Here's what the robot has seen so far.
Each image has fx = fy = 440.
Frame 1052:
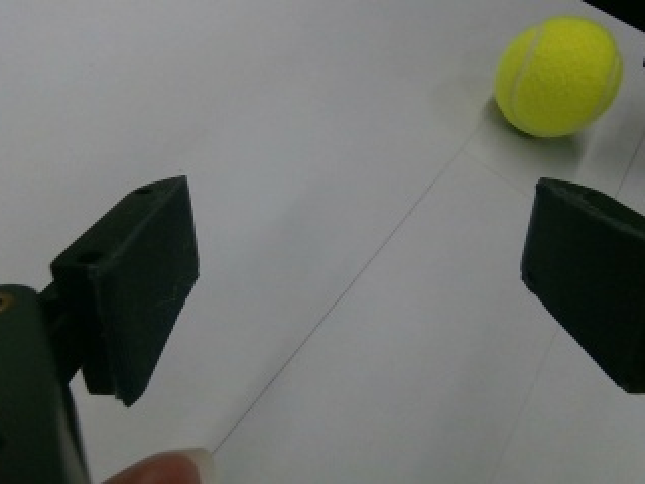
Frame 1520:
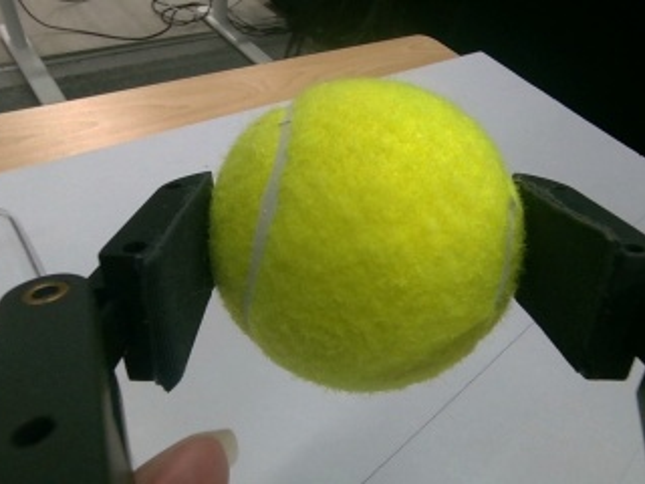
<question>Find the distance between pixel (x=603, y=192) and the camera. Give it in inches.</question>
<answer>about 17.5 in</answer>
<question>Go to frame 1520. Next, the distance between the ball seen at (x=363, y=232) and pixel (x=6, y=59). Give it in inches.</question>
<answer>about 75.2 in</answer>
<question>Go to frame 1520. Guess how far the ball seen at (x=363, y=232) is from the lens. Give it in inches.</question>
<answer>about 2.9 in</answer>
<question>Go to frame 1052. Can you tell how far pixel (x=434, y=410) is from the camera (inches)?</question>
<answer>about 7.1 in</answer>
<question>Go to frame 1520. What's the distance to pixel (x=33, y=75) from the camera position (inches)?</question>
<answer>about 56.7 in</answer>
